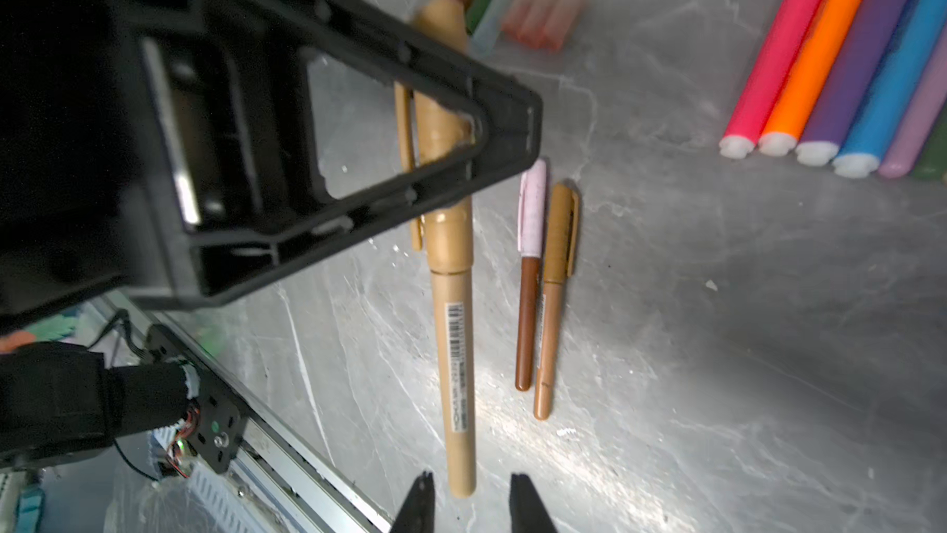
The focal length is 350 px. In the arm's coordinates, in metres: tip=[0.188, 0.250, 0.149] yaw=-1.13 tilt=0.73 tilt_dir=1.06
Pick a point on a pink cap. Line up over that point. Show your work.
Pink cap: pixel (535, 208)
Where the gripper would land: (570, 400)
Error right in the picture: about -0.015 m
Error up in the picture: about 0.113 m
Picture right, in the arm's axes = (cos(yaw), sin(yaw)) = (cos(-1.13), sin(-1.13)) = (0.427, -0.904)
Picture up, in the arm's axes = (-sin(yaw), cos(yaw)) = (0.904, 0.427)
Move = error right * picture right + error up * picture up = -0.015 * (0.427, -0.904) + 0.113 * (0.904, 0.427) = (0.096, 0.062) m
Target = tip + move = (0.188, 0.250) + (0.096, 0.062) = (0.284, 0.312) m
Distance to move = sqrt(0.096^2 + 0.062^2) = 0.114 m
Lined up before moving (within 0.02 m)? 0.114 >= 0.02, so no
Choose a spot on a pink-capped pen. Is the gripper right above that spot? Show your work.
Pink-capped pen: pixel (527, 243)
Where the gripper would land: (570, 400)
Error right in the picture: about -0.020 m
Error up in the picture: about 0.093 m
Picture right, in the arm's axes = (cos(yaw), sin(yaw)) = (cos(-1.13), sin(-1.13)) = (0.427, -0.904)
Picture up, in the arm's axes = (-sin(yaw), cos(yaw)) = (0.904, 0.427)
Move = error right * picture right + error up * picture up = -0.020 * (0.427, -0.904) + 0.093 * (0.904, 0.427) = (0.076, 0.058) m
Target = tip + move = (0.188, 0.250) + (0.076, 0.058) = (0.264, 0.308) m
Distance to move = sqrt(0.076^2 + 0.058^2) = 0.096 m
Lined up (within 0.02 m)? 0.096 >= 0.02, so no
